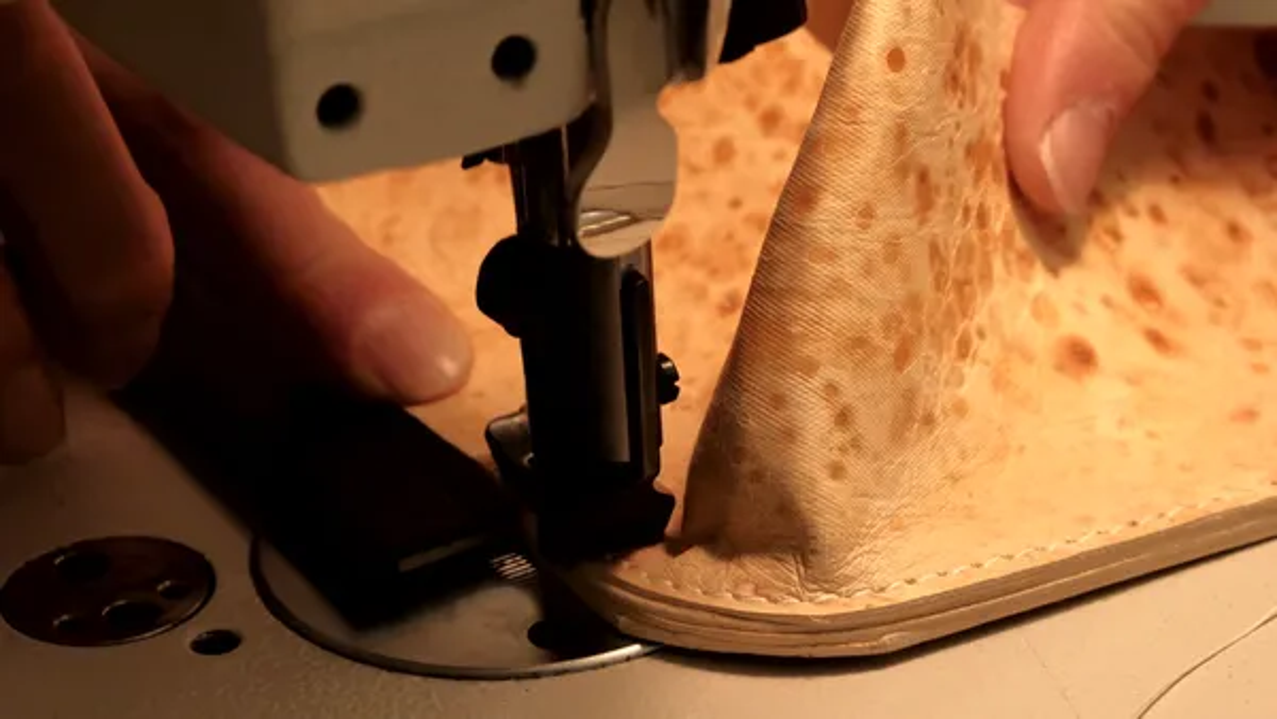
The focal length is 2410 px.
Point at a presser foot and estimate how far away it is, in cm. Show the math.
Position in the image: (577, 500)
Edge pixels: (488, 445), (656, 543)
Size in the image = sqrt((656 - 488)^2 + (543 - 445)^2) = 194 px
Physical size: about 2.4 cm
Depth = focal length * physical size / size in the image = 2410 * 2.4 / 194 = 29.8 cm
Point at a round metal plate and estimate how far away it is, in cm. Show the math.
Position in the image: (450, 626)
Edge pixels: (267, 605), (650, 651)
Size in the image = sqrt((650 - 267)^2 + (651 - 605)^2) = 386 px
Physical size: about 4.9 cm
Depth = focal length * physical size / size in the image = 2410 * 4.9 / 386 = 30.6 cm
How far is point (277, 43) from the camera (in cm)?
22.2
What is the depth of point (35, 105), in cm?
33.3
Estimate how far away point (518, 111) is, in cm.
24.0
